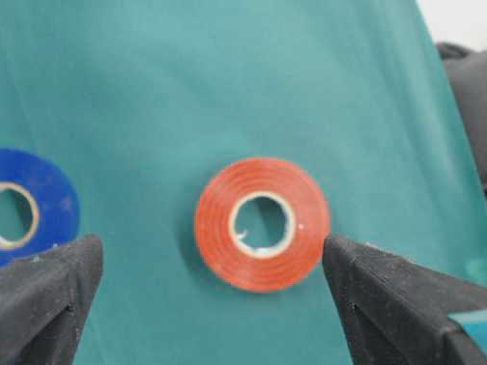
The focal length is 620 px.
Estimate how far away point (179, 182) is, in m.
0.36
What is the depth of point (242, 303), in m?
0.37
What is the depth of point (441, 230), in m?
0.36
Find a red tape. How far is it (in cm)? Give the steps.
Location: (264, 269)
Edge pixels: (194, 225), (329, 225)
Apparent span = 329 − 194 = 135 px
Physical span ≈ 7.5 cm
Distance from the camera = focal length × physical span ÷ apparent span = 620 × 7.5 ÷ 135 = 34.4 cm
